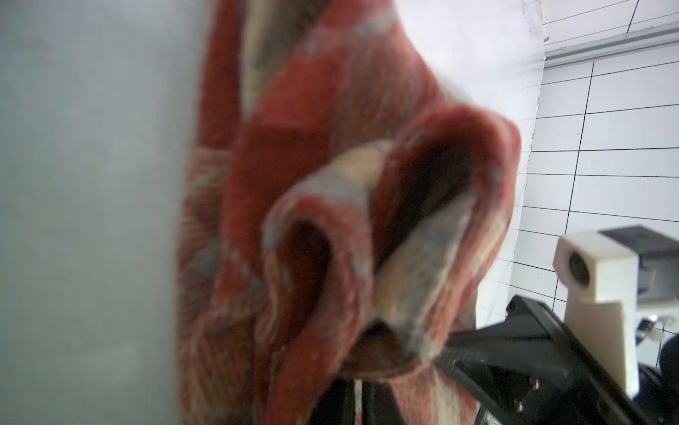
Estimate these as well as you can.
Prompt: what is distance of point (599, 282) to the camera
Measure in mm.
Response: About 132 millimetres.

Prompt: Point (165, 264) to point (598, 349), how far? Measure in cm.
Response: About 23 centimetres.

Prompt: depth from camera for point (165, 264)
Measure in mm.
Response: About 57 millimetres.

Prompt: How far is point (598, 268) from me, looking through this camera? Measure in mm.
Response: About 131 millimetres.

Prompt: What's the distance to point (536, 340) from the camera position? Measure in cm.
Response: About 17 centimetres.

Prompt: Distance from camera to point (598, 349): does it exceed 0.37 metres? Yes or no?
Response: No.

